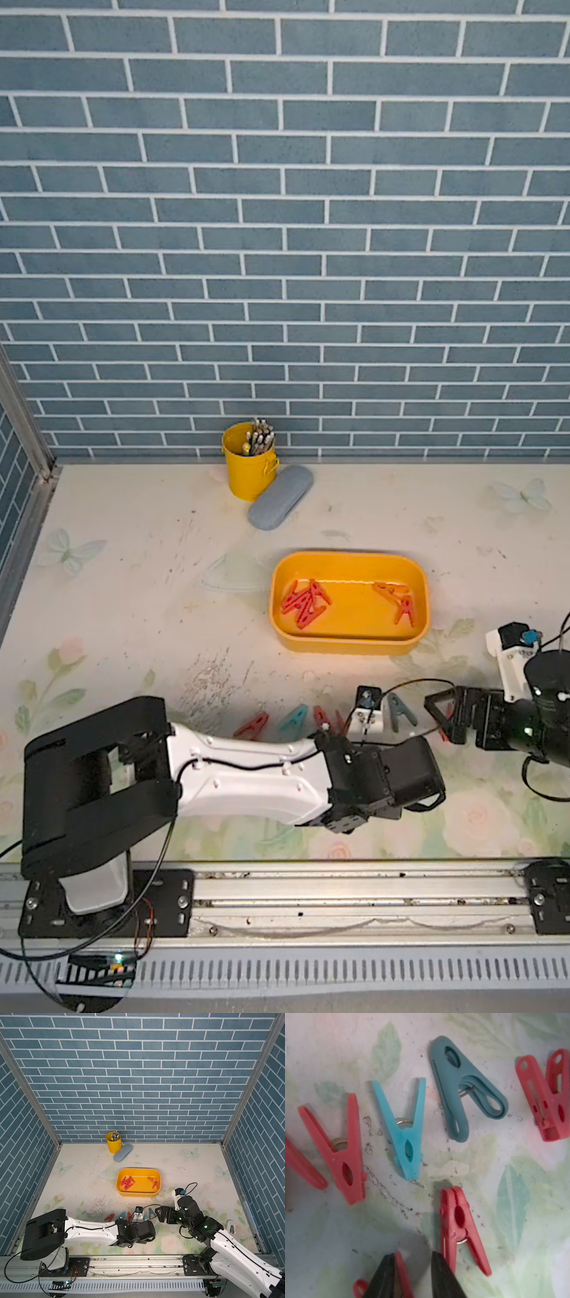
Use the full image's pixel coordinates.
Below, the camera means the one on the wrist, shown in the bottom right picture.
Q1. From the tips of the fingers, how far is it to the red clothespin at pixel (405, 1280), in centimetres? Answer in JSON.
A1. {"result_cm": 1.5}

